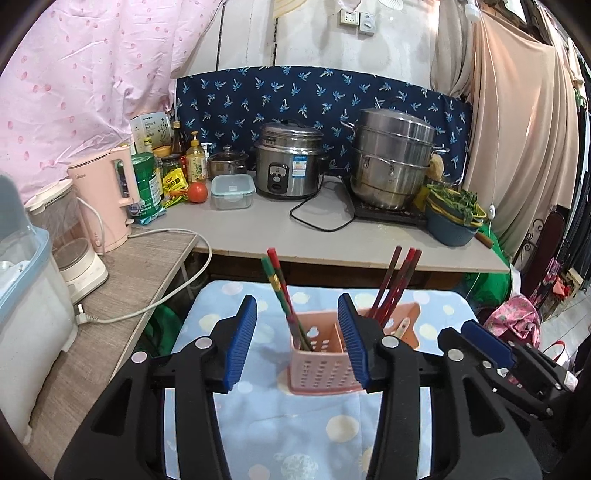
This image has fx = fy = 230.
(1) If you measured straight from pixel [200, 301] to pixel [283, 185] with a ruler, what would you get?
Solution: approx 47 centimetres
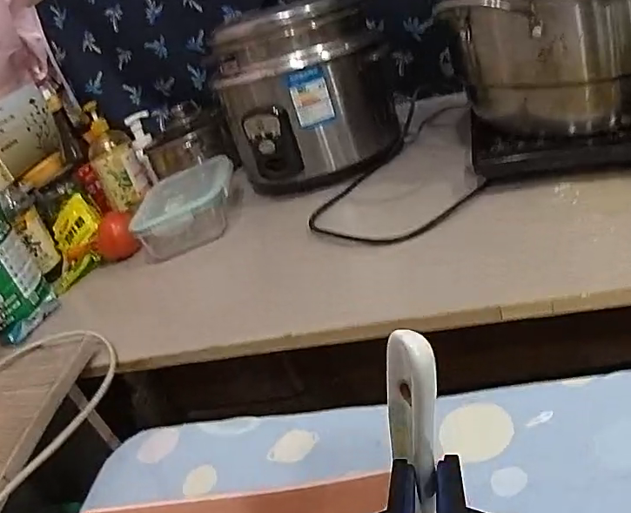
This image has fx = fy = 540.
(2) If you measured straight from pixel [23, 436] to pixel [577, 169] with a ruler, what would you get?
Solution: approx 66 centimetres
